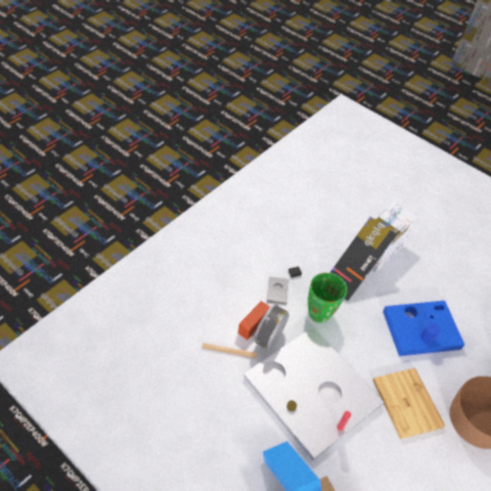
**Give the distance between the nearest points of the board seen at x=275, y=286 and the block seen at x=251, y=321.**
1.0 in

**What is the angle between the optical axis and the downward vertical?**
39 degrees

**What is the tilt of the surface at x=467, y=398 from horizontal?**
1 degree

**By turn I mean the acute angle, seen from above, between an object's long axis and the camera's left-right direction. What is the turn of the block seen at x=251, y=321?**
52 degrees

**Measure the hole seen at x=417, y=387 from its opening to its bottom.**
0.2 in

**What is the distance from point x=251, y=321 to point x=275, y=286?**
5.2 in

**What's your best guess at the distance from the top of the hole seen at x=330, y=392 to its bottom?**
0.4 in

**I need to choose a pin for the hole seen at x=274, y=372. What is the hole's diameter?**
1.8 in

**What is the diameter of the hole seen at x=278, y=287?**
0.8 in

